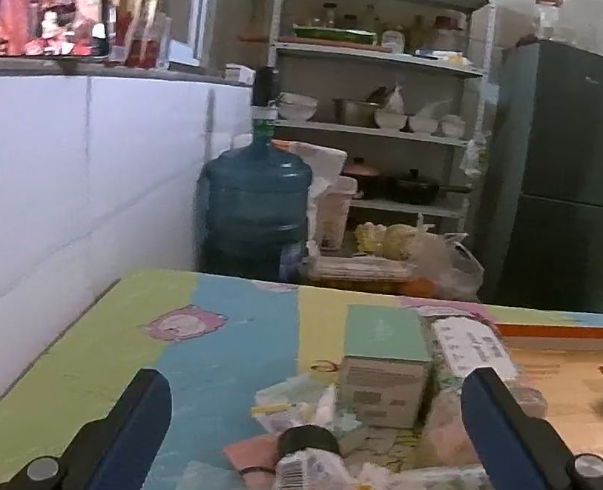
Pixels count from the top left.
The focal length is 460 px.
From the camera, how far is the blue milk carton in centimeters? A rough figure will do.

can't see any blue milk carton

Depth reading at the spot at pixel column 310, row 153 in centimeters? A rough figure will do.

144

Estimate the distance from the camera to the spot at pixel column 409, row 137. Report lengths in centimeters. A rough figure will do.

201

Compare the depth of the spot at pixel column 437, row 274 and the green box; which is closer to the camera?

green box

